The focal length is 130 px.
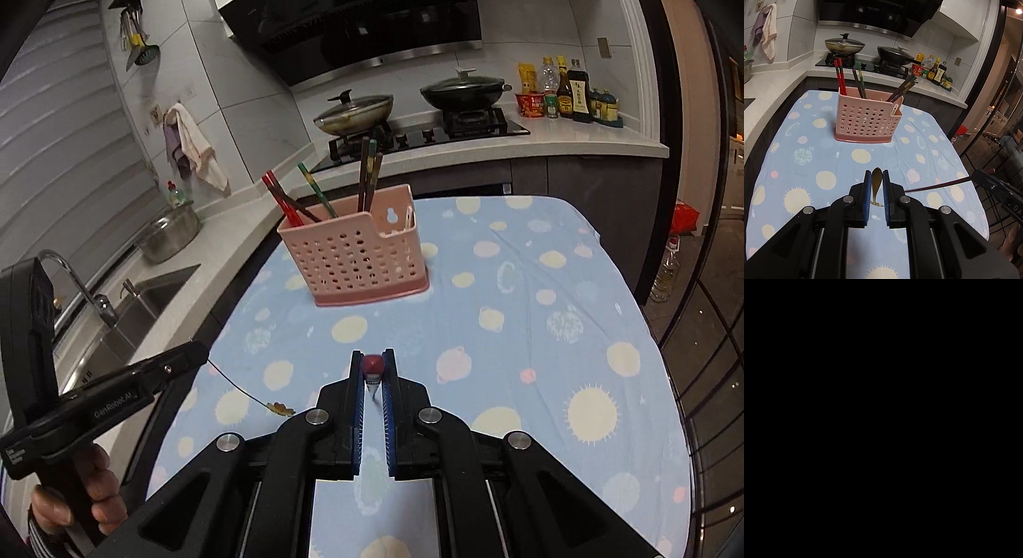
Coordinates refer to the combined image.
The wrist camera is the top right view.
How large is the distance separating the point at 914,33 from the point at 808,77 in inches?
39.91

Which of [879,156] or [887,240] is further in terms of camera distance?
[879,156]

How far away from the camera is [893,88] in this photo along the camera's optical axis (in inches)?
32.48

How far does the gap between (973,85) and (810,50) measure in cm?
155.2

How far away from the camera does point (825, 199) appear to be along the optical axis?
9.39 inches

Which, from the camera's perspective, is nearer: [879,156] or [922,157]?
[879,156]

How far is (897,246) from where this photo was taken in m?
0.205

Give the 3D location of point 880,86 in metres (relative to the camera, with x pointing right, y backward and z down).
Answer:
(-0.015, -0.800, -0.339)

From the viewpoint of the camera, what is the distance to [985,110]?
1991 mm

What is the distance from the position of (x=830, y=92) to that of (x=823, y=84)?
0.827ft

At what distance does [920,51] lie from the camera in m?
1.159

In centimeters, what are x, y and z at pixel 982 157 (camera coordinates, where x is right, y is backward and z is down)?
(208.1, -219.4, 36.9)

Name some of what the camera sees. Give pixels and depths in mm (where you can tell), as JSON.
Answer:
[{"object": "pink perforated utensil basket", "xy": [868, 120], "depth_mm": 345}, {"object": "small golden spoon", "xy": [876, 184]}, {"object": "blue spotted tablecloth", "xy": [825, 154], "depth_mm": 321}, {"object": "chopstick", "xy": [936, 186]}]

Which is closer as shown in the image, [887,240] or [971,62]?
[887,240]

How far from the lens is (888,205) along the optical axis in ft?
0.247

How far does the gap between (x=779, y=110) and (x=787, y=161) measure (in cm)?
25.3

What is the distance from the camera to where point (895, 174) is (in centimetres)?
34.5

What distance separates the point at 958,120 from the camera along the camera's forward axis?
1172 mm
